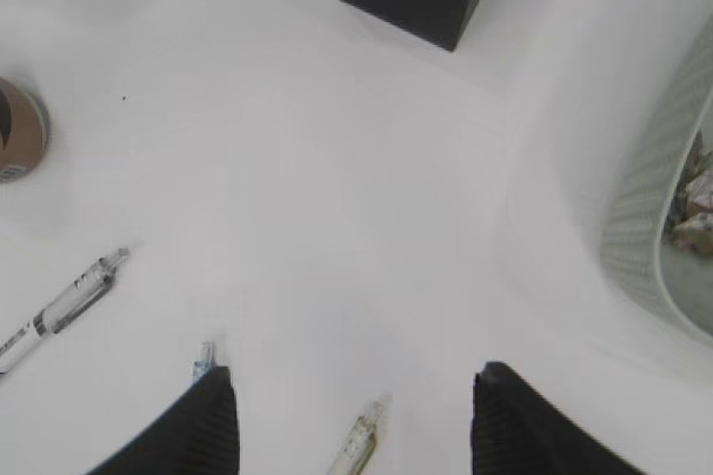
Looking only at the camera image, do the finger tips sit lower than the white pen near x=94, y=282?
Yes.
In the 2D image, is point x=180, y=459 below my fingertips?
Yes.
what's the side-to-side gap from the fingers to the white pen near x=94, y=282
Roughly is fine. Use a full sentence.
To line the gripper up with the white pen near x=94, y=282, it needs to move 13 centimeters left.
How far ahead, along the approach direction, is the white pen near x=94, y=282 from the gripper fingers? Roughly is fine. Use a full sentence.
In the gripper's forward direction, the gap from the tips to the white pen near x=94, y=282 measures 18 centimeters.
